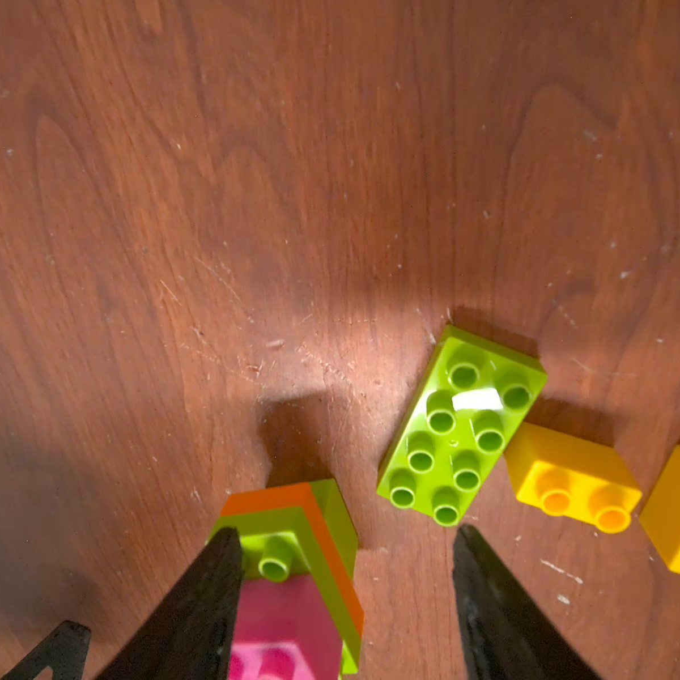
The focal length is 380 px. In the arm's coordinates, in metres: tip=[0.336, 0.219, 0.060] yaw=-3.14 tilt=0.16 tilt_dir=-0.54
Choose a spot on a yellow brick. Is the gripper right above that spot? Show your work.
Yellow brick: pixel (574, 477)
Spot straight below the gripper: (374, 431)
Error right in the picture ≈ 0.061 m
Error up in the picture ≈ 0.005 m (measured in the arm's xy plane; from this camera angle, the point appears below the landing spot)
Picture right, in the arm's axes = (cos(yaw), sin(yaw)) = (cos(-3.14), sin(-3.14)) = (-1.000, -0.002)
Picture up, in the arm's axes = (-sin(yaw), cos(yaw)) = (0.002, -1.000)
Move = error right × picture right + error up × picture up = 0.061 × (-1.000, -0.002) + 0.005 × (0.002, -1.000) = (-0.061, -0.005) m
New position = tip + move = (0.336, 0.219) + (-0.061, -0.005) = (0.275, 0.214) m
Distance to move = √((-0.061)² + (-0.005)²) = 0.061 m
Lined up (within 0.02 m)? 0.061 ≥ 0.02, so no
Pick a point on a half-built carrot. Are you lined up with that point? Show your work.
Half-built carrot: pixel (288, 518)
Spot straight below the gripper: (374, 431)
Error right in the picture ≈ -0.023 m
Error up in the picture ≈ -0.011 m
Picture right, in the arm's axes = (cos(yaw), sin(yaw)) = (cos(-3.14), sin(-3.14)) = (-1.000, -0.002)
Picture up, in the arm's axes = (-sin(yaw), cos(yaw)) = (0.002, -1.000)
Move = error right × picture right + error up × picture up = -0.023 × (-1.000, -0.002) + (-0.011) × (0.002, -1.000) = (0.023, 0.011) m
New position = tip + move = (0.336, 0.219) + (0.023, 0.011) = (0.359, 0.230) m
Distance to move = √(0.023² + 0.011²) = 0.025 m
Lined up (within 0.02 m)? 0.025 ≥ 0.02, so no
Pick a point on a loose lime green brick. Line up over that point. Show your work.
Loose lime green brick: pixel (462, 424)
Spot straight below the gripper: (374, 431)
Error right in the picture ≈ 0.029 m
Error up in the picture ≈ 0.015 m
Picture right, in the arm's axes = (cos(yaw), sin(yaw)) = (cos(-3.14), sin(-3.14)) = (-1.000, -0.002)
Picture up, in the arm's axes = (-sin(yaw), cos(yaw)) = (0.002, -1.000)
Move = error right × picture right + error up × picture up = 0.029 × (-1.000, -0.002) + 0.015 × (0.002, -1.000) = (-0.029, -0.015) m
New position = tip + move = (0.336, 0.219) + (-0.029, -0.015) = (0.307, 0.204) m
Distance to move = √((-0.029)² + (-0.015)²) = 0.033 m
Already lined up (within 0.02 m)? 0.033 ≥ 0.02, so no
